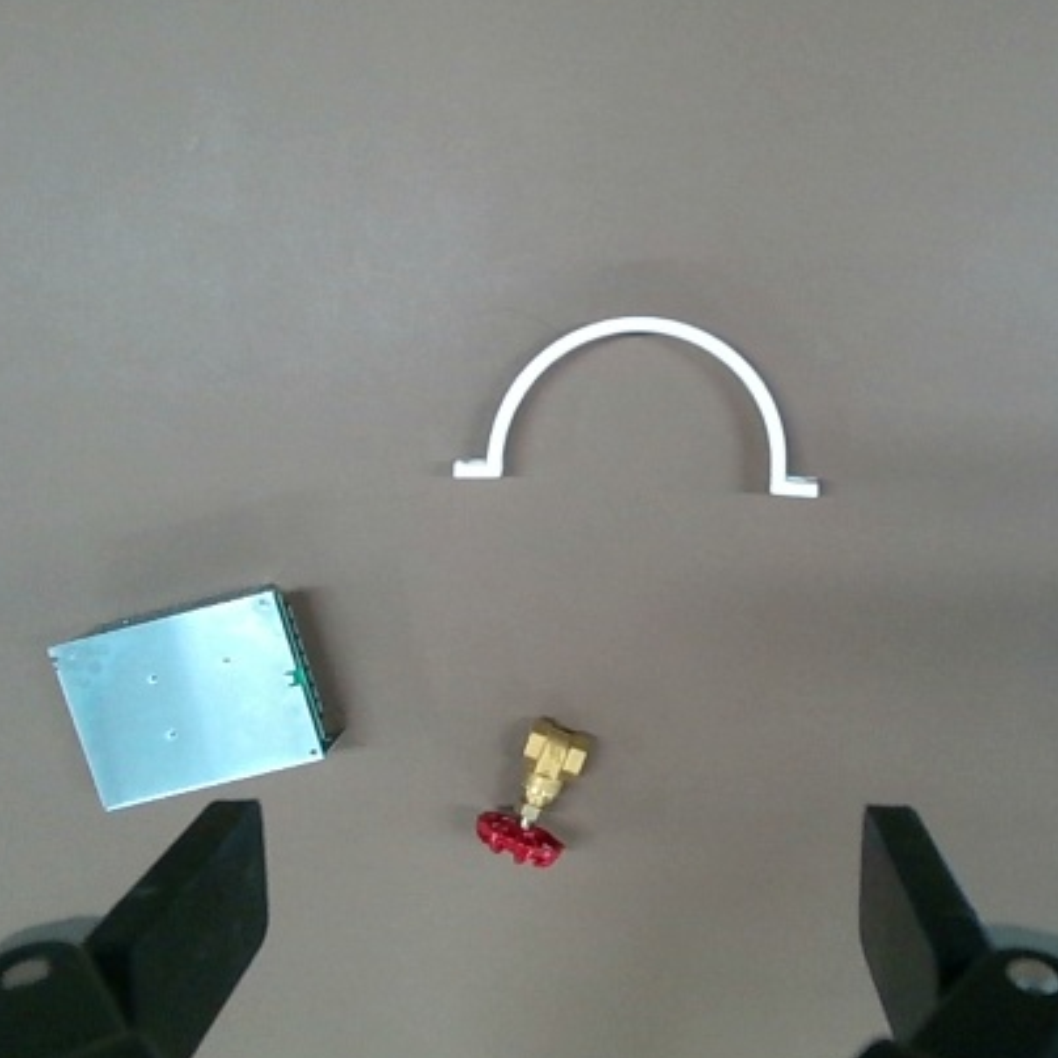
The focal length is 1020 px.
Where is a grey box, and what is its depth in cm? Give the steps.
Pixel: (195, 695)
Edges: (77, 725), (307, 670)
Span in the image = √((307 − 77)² + (725 − 670)²) = 236 px
Actual span ≈ 13.2 cm
Distance = focal length × actual span ÷ span in the image = 1020 × 13.2 ÷ 236 = 57.1 cm
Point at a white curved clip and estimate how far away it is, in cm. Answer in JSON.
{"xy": [475, 467], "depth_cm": 54.9}
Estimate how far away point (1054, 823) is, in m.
0.599
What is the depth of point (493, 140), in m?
0.549
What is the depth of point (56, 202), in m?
0.553
